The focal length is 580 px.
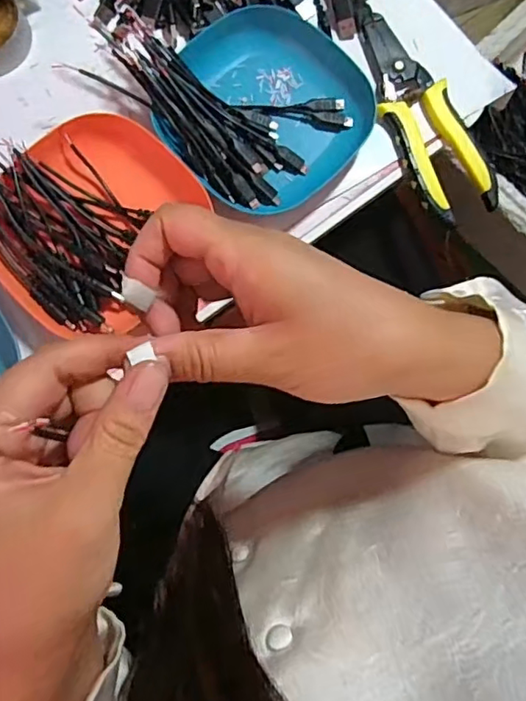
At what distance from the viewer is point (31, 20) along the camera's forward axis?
0.404 m

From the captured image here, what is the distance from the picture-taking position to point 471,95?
16.56 inches

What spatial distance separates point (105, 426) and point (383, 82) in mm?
333

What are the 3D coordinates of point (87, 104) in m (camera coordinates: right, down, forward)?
(-0.133, -0.186, 0.408)

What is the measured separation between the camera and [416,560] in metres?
0.271

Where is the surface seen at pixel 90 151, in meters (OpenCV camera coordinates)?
(-0.121, -0.140, 0.384)

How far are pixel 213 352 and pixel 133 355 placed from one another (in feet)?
0.103

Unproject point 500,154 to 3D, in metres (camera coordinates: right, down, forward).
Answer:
(0.242, -0.203, 0.572)

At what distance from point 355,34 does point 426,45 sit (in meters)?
0.055

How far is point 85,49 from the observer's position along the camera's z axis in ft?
1.336

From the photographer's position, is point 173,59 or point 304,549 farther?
point 173,59

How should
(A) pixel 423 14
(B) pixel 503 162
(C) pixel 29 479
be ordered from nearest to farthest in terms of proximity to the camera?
(C) pixel 29 479
(A) pixel 423 14
(B) pixel 503 162

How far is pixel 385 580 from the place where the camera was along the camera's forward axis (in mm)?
272

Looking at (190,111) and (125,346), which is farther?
(190,111)

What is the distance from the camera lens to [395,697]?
0.237m

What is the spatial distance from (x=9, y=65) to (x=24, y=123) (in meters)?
0.048

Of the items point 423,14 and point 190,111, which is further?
point 423,14

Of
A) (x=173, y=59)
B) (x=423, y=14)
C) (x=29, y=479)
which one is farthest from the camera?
(x=423, y=14)

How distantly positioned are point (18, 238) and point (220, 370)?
0.221 m

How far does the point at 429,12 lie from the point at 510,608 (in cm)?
40.2

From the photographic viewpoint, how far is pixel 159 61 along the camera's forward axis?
1.228 ft

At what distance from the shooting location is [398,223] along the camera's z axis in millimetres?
464

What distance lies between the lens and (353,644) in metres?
0.256
